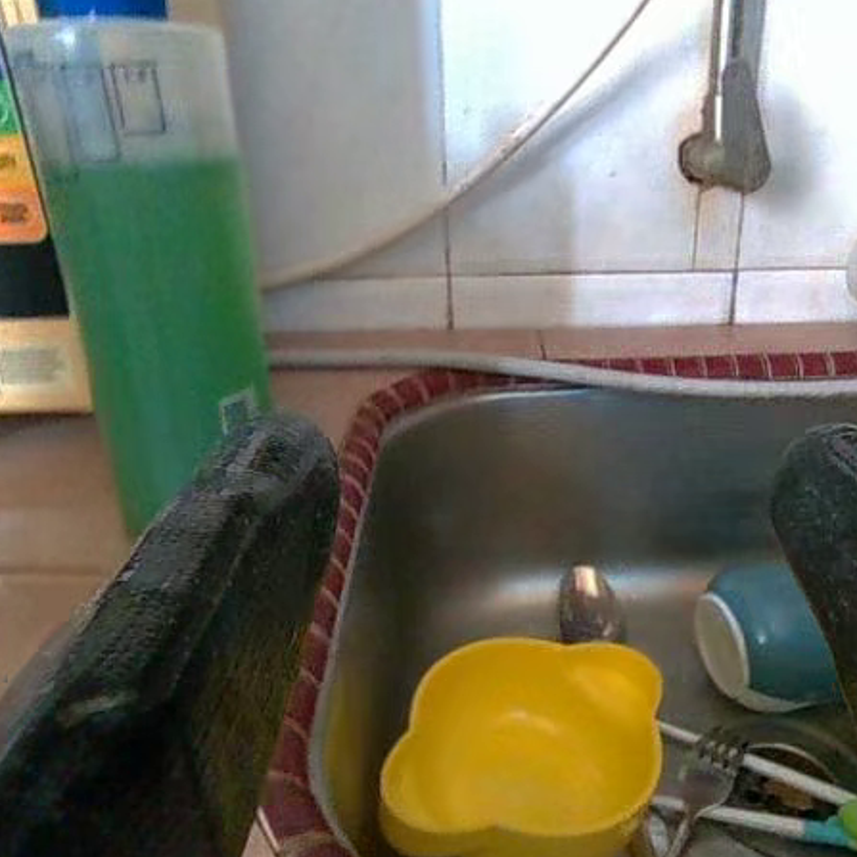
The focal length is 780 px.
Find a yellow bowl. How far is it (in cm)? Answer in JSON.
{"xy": [526, 750], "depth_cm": 33.3}
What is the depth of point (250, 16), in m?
0.433
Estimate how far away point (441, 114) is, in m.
0.459
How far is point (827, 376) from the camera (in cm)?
45.0
